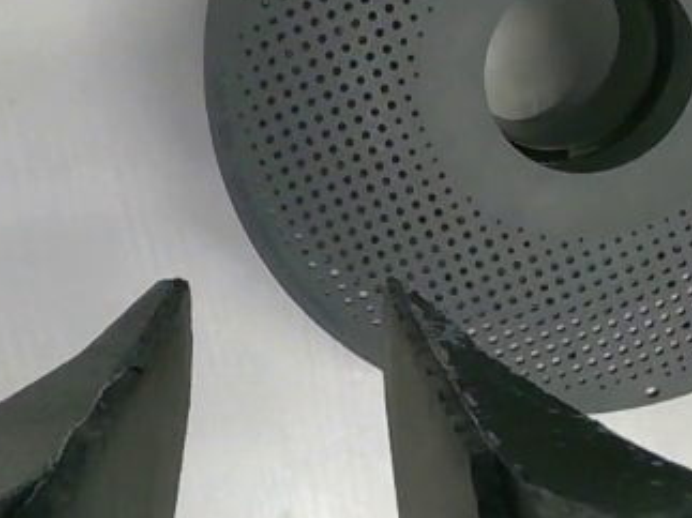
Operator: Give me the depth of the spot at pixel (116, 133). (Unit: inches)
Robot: approximately 12 in
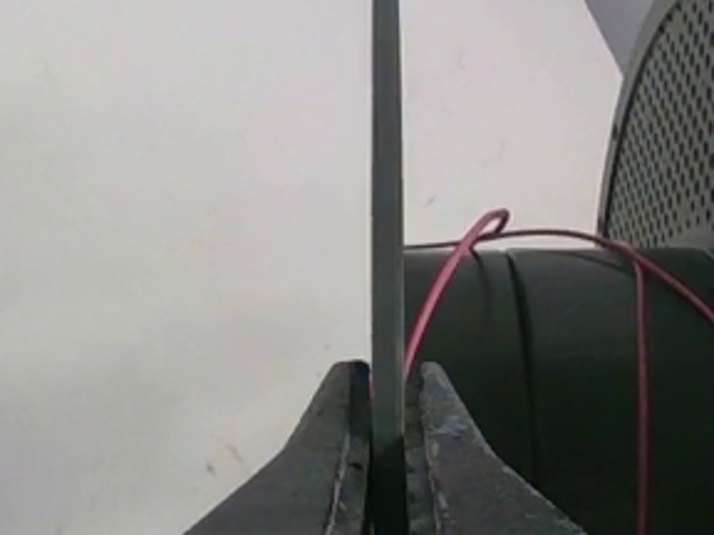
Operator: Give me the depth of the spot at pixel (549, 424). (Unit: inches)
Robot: approximately 6 in
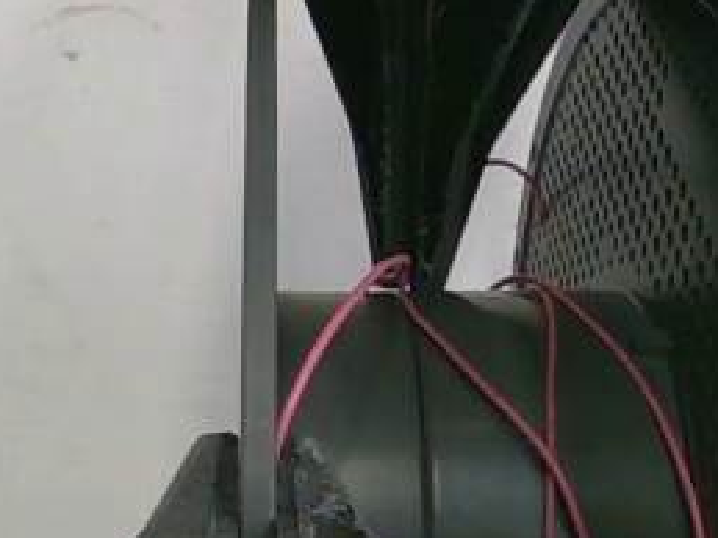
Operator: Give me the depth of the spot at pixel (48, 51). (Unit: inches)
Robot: approximately 16 in
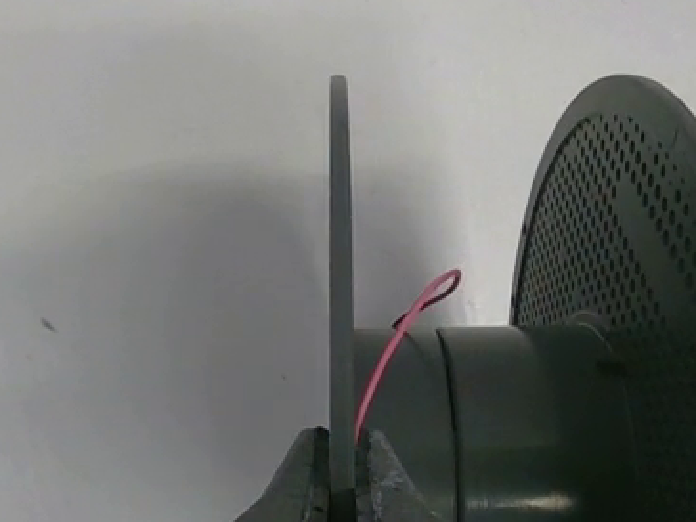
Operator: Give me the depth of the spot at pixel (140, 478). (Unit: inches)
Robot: approximately 12 in
